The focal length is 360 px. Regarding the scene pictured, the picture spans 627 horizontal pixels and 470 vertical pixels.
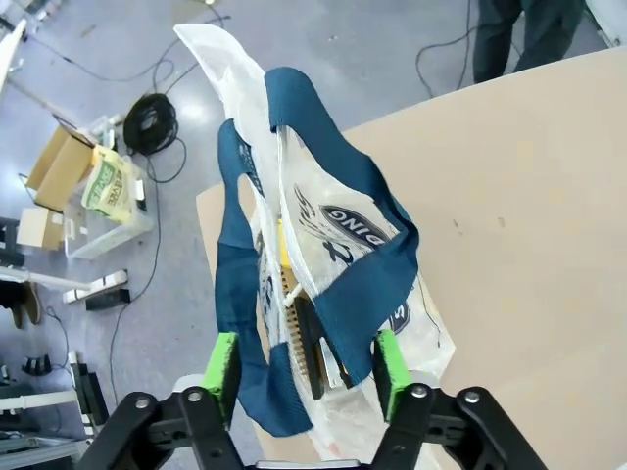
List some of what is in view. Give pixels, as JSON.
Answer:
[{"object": "flat brown pack", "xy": [301, 354]}, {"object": "navy handles", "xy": [357, 283]}]

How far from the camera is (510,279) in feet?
1.213

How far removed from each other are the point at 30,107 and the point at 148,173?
1992mm

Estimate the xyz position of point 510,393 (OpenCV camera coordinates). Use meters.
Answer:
(0.230, 0.178, 0.342)

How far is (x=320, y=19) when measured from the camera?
1617 millimetres

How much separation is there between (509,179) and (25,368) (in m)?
2.861

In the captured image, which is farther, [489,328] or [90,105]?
[90,105]

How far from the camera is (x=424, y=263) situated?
40.1 centimetres

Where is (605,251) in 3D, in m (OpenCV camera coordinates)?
(0.368, 0.014, 0.339)

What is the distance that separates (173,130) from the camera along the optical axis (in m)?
1.701

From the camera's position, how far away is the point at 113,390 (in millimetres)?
1539

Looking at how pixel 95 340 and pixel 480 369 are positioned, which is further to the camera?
pixel 95 340

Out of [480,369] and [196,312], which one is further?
[196,312]

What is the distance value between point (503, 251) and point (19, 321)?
2859 millimetres

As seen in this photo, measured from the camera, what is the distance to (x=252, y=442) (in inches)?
51.17

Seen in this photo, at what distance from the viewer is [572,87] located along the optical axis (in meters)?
0.387

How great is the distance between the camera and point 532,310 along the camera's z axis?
35.5 centimetres

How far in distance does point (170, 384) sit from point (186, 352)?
18.6 cm
